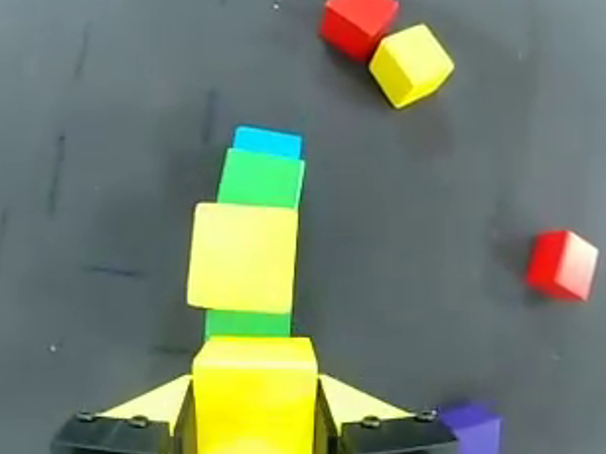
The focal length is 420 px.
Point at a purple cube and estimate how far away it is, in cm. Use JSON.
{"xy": [478, 427], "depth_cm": 16.5}
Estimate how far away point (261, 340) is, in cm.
12.3
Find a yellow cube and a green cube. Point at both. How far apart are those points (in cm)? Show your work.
Yellow cube: at (241, 243), depth ≈ 11.9 cm
Green cube: at (255, 176), depth ≈ 15.2 cm
Offset across the image ≈ 2.3 cm
Depth offset = 15.2 - 11.9 = 3.3 cm
Distance = sqrt(offset across the image^2 + depth offset^2) = sqrt(2.3^2 + 3.3^2) = 4.0 cm
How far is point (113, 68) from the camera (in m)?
0.222
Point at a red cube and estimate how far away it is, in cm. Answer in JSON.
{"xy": [360, 12], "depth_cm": 19.3}
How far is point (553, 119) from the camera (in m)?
0.216
